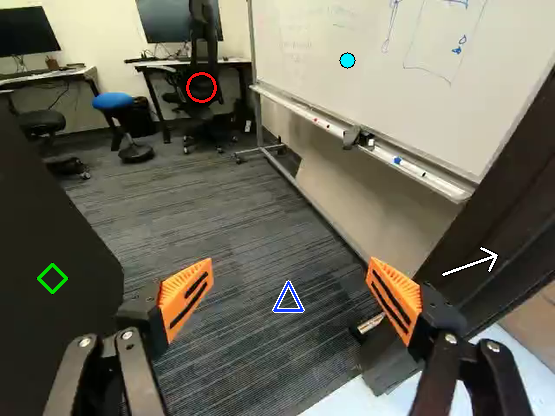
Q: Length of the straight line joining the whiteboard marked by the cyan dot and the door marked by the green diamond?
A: I'd say 1.281 metres.
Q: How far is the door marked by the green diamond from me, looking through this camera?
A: It's about 0.605 metres away.
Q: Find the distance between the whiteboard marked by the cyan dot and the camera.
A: The camera is 0.830 metres from the whiteboard marked by the cyan dot.
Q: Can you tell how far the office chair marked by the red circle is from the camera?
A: 2.034 metres.
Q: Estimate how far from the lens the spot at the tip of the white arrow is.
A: About 0.305 metres.
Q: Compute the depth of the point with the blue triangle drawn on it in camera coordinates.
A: Roughly 1.046 metres.
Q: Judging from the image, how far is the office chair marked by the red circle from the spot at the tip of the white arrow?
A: ~2.474 metres
